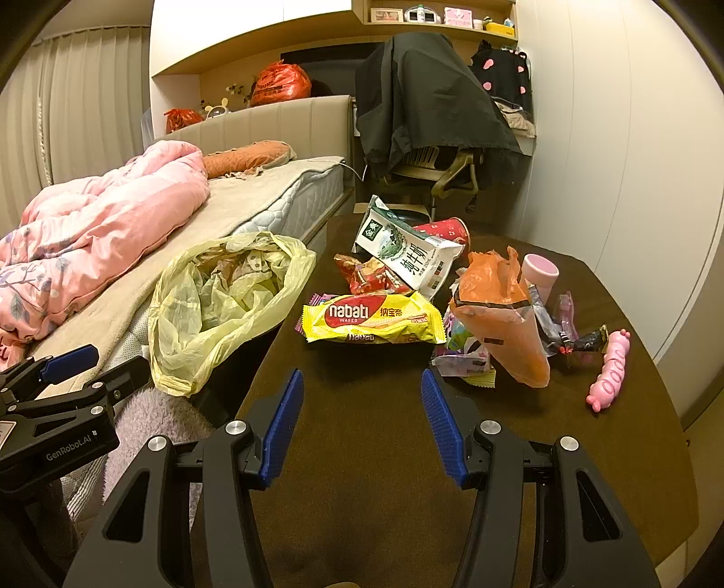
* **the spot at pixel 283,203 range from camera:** 25.9 inches
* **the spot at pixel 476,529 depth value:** 1.7 inches
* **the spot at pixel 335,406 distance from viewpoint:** 8.4 inches
